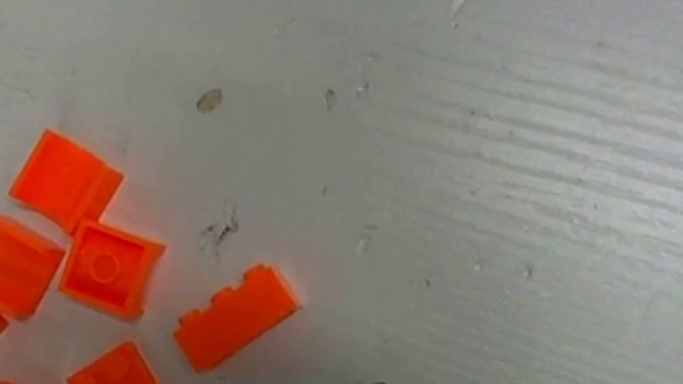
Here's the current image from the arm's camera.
Seen from the wrist camera, is moving the orange-red lego @ (242, 312) toward the orange brick @ (118, 381) a move to the right or to the left? left
Can you tell me if the orange-red lego @ (242, 312) is too wide for a gripper that opens to 2.8 centimetres? Return a boolean. false
